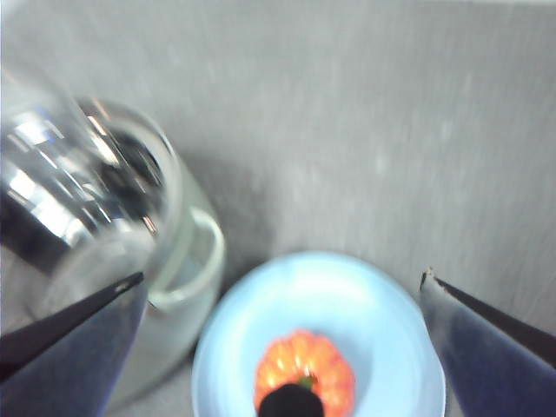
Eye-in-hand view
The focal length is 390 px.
**What about the plate at (381, 304), within 100 millimeters of the jaw tips? True or false?**
False

**need to line the fingers up with the pumpkin at (304, 376), which way, left or right?**
Right

**Along the line the hand is pointing, how far ahead of the fingertips does the pumpkin at (304, 376) lie?**
101 millimeters

